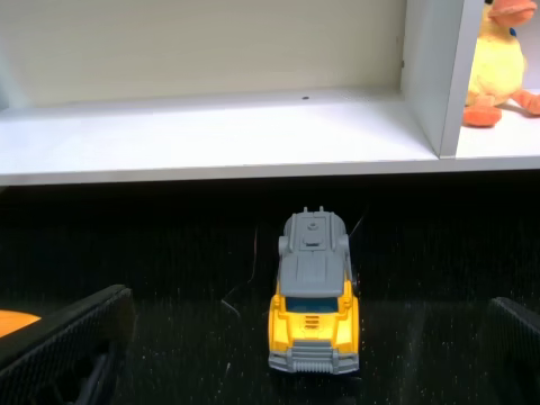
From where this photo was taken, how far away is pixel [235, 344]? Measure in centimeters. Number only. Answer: 26.7
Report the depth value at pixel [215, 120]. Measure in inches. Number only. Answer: 15.9
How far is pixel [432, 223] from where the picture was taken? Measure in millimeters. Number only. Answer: 355
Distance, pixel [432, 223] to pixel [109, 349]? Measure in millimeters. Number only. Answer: 332
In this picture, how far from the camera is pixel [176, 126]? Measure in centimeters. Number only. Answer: 40.3
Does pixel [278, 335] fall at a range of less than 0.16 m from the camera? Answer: no
